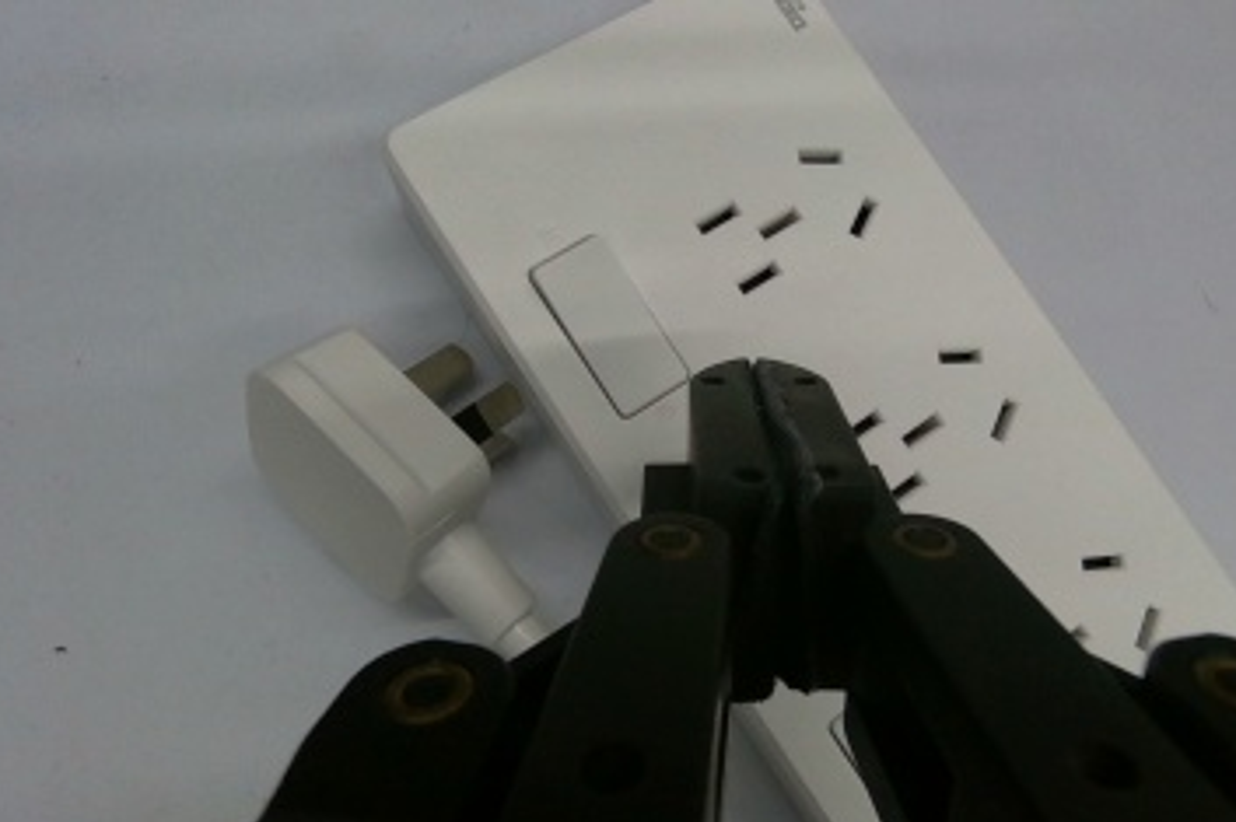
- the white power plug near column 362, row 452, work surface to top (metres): 0.038
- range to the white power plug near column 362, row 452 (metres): 0.105
